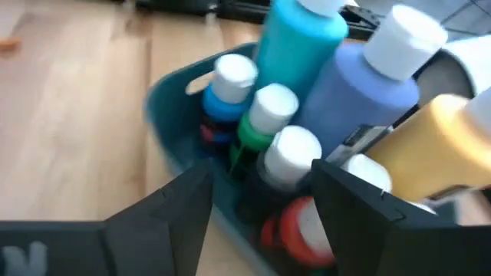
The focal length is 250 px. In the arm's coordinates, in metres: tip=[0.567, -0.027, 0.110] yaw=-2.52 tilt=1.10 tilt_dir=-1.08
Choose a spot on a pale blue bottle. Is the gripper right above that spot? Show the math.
Pale blue bottle: at (360, 88)
Where the gripper would land: (236, 231)
Offset right in the image: about 0.038 m
Offset up in the image: about 0.036 m
Image right, in the arm's axes = (cos(yaw), sin(yaw)) = (cos(-2.52), sin(-2.52)) = (-0.813, -0.582)
Image up, in the arm's axes = (-sin(yaw), cos(yaw)) = (0.582, -0.813)
Move = offset right * image right + offset up * image up = 0.038 * (-0.813, -0.582) + 0.036 * (0.582, -0.813) = (-0.010, -0.051) m
Goal = tip + move = (0.567, -0.027) + (-0.010, -0.051) = (0.557, -0.078) m
Distance to move = sqrt((-0.010)^2 + (-0.051)^2) = 0.052 m
Lined up (within 0.02 m)? 0.052 >= 0.02, so no
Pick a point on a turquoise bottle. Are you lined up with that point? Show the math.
Turquoise bottle: at (301, 38)
Where the gripper would land: (236, 231)
Offset right in the image: about 0.015 m
Offset up in the image: about 0.080 m
Image right, in the arm's axes = (cos(yaw), sin(yaw)) = (cos(-2.52), sin(-2.52)) = (-0.813, -0.582)
Image up, in the arm's axes = (-sin(yaw), cos(yaw)) = (0.582, -0.813)
Move = offset right * image right + offset up * image up = 0.015 * (-0.813, -0.582) + 0.080 * (0.582, -0.813) = (0.034, -0.074) m
Goal = tip + move = (0.567, -0.027) + (0.034, -0.074) = (0.601, -0.101) m
Distance to move = sqrt(0.034^2 + (-0.074)^2) = 0.081 m
Lined up (within 0.02 m)? 0.081 >= 0.02, so no
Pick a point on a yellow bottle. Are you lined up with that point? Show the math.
Yellow bottle: at (430, 146)
Where the gripper would land: (236, 231)
Offset right in the image: about 0.080 m
Offset up in the image: about 0.021 m
Image right, in the arm's axes = (cos(yaw), sin(yaw)) = (cos(-2.52), sin(-2.52)) = (-0.813, -0.582)
Image up, in the arm's axes = (-sin(yaw), cos(yaw)) = (0.582, -0.813)
Move = offset right * image right + offset up * image up = 0.080 * (-0.813, -0.582) + 0.021 * (0.582, -0.813) = (-0.053, -0.064) m
Goal = tip + move = (0.567, -0.027) + (-0.053, -0.064) = (0.514, -0.091) m
Distance to move = sqrt((-0.053)^2 + (-0.064)^2) = 0.083 m
Lined up (within 0.02 m)? 0.083 >= 0.02, so no
